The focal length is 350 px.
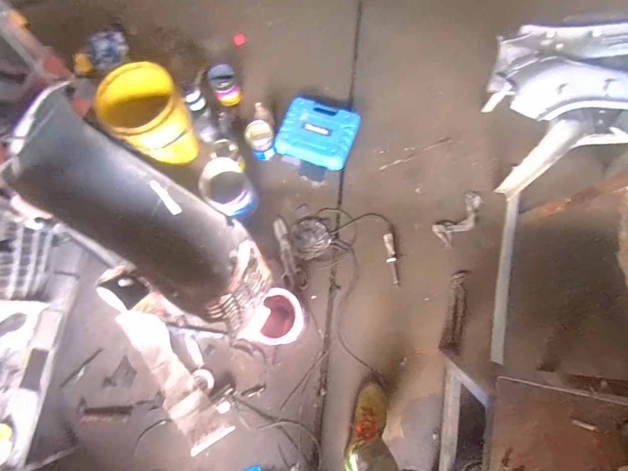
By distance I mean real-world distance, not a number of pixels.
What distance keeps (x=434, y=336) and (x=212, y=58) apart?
147.9 centimetres

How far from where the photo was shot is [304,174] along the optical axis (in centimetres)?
137.4

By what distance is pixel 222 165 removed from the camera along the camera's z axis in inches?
47.75

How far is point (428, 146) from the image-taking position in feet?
4.53

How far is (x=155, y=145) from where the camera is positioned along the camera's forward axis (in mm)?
1282

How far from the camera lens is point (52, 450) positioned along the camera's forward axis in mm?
1051

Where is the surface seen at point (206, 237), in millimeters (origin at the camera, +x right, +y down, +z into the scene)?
(-407, 9, 1322)

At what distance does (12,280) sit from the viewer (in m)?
0.90

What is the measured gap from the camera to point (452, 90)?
4.744 feet

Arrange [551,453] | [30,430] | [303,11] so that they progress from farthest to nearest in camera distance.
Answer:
1. [303,11]
2. [30,430]
3. [551,453]

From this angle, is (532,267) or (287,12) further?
(287,12)

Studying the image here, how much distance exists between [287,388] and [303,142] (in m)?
0.89

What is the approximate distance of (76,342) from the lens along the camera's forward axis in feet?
4.05

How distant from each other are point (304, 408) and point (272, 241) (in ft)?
1.90

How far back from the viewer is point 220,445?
112.0cm

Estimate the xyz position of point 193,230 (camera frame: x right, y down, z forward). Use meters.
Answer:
(-0.471, -0.019, 1.376)

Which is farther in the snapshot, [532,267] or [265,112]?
[265,112]

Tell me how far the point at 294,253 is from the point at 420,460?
76.7 centimetres

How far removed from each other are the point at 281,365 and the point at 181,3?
1.49 meters

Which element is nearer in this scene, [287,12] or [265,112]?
[265,112]

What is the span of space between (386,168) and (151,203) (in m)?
0.93

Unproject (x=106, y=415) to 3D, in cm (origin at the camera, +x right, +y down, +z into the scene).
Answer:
(-67.3, 58.7, 114.1)

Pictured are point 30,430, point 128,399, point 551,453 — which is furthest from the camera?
point 128,399
